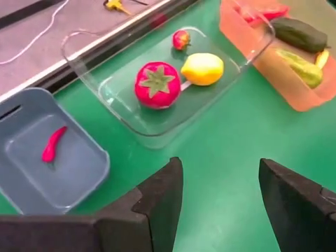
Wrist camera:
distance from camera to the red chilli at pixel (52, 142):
12.1 in
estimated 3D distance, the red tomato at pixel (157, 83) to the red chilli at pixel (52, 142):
6.5 in
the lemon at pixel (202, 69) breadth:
2.7 in
